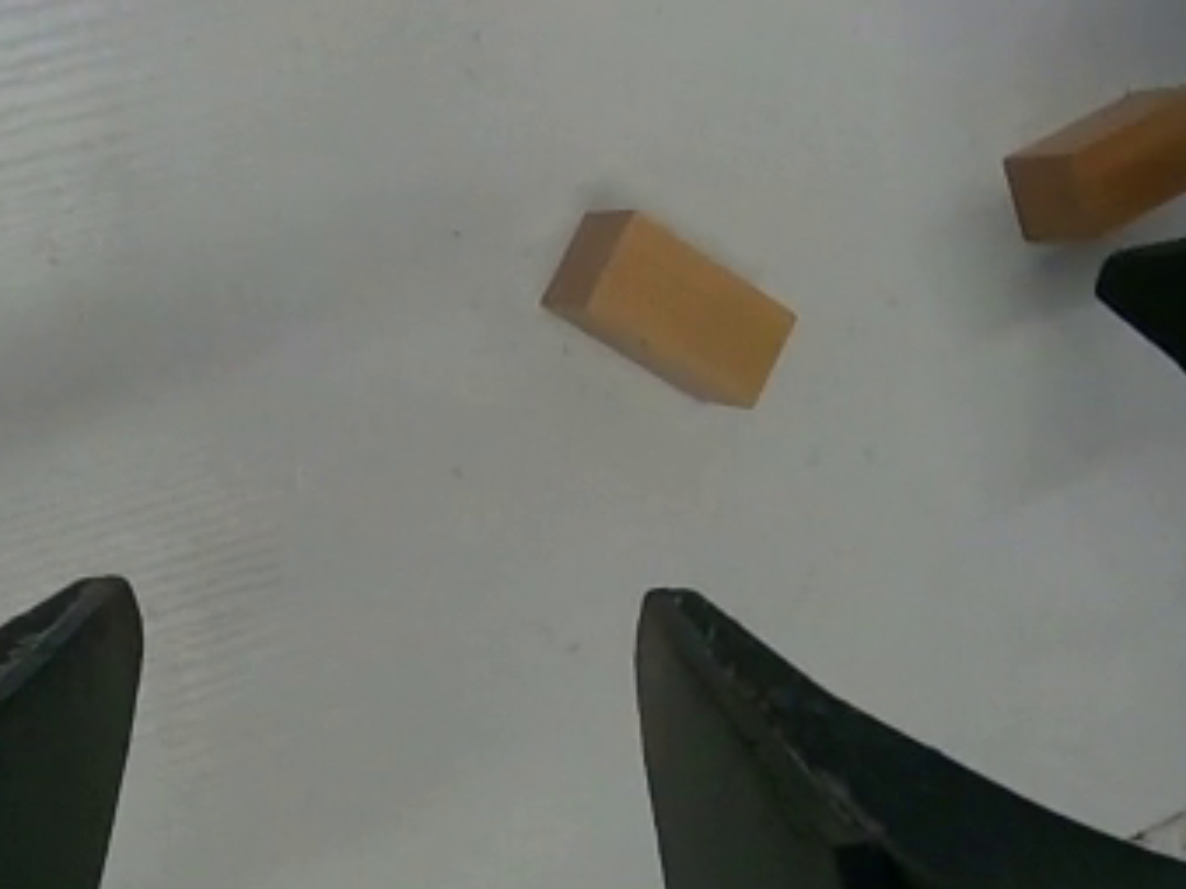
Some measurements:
The wood block @ [641, 292] width, in metres?
0.028 m
How far does the camera sit from the wood block @ [641, 292], in metres?
0.301 m
Let me know the length of the wood block @ [641, 292]. Give it in metres.
0.054 m
